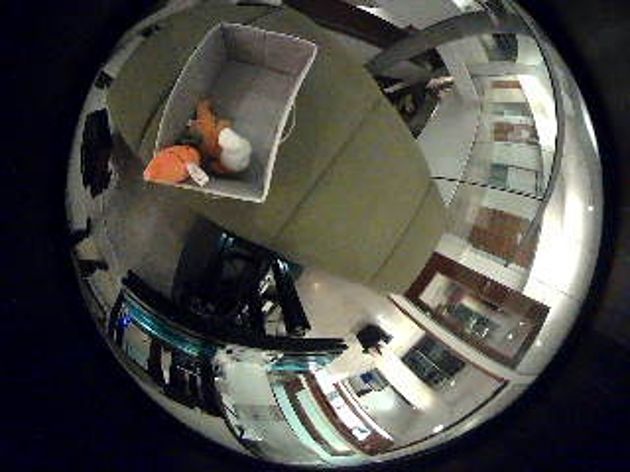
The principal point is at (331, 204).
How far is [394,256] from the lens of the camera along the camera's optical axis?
766 mm

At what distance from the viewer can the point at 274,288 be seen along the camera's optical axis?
602 millimetres

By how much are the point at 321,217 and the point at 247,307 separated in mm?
570

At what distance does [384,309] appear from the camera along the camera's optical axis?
180.4 cm

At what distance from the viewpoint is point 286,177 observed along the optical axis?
42.3 cm

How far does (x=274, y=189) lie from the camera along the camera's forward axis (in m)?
0.417

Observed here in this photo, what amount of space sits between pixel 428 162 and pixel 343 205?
3.200 m

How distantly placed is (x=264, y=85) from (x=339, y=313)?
6.298 feet

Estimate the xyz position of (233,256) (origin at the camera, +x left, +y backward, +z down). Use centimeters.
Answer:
(39.9, -49.7, 22.6)

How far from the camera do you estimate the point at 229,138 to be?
0.817 feet

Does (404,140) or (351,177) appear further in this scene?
(404,140)

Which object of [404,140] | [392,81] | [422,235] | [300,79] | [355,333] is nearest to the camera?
[300,79]

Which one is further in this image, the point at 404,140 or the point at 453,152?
the point at 453,152

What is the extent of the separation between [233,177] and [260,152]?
0.327 feet

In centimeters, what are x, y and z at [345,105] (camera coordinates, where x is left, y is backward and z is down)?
(-4.4, -44.7, -32.5)

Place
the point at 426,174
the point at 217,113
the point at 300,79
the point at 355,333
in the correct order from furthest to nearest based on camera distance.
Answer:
the point at 355,333, the point at 426,174, the point at 217,113, the point at 300,79

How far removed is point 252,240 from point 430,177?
36.29 inches

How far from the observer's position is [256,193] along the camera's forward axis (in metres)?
0.277

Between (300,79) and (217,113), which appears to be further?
(217,113)

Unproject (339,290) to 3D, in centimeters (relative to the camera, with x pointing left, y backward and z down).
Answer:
(-6.7, -128.7, 86.9)

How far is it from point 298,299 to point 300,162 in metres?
0.429

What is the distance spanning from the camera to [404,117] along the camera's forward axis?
4.108 metres

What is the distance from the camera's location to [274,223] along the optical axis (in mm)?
440
